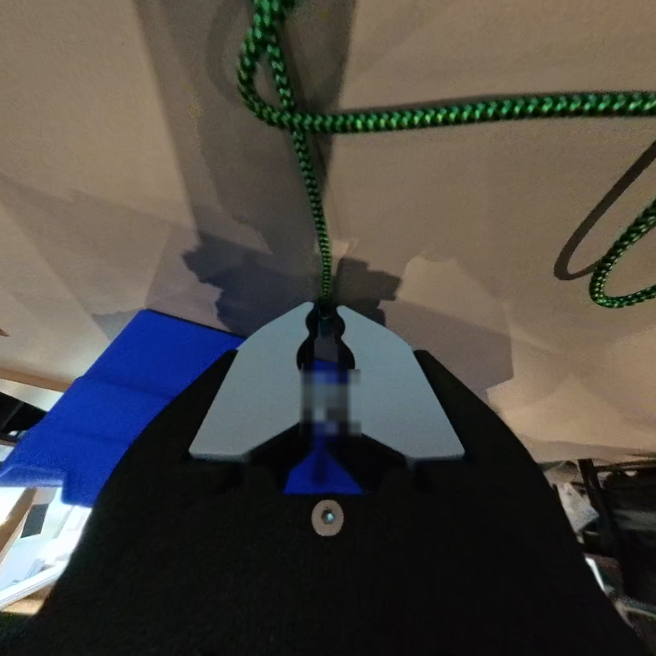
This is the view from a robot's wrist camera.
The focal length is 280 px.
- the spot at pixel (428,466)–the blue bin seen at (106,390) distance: 159 millimeters
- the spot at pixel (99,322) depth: 207 millimeters
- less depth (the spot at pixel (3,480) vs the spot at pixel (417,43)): The spot at pixel (417,43)
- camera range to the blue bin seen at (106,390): 142 millimeters
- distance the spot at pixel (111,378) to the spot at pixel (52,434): 32 millimeters
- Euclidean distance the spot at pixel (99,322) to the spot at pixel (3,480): 118 millimeters
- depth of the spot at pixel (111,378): 146 millimeters
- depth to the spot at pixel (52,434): 125 millimeters
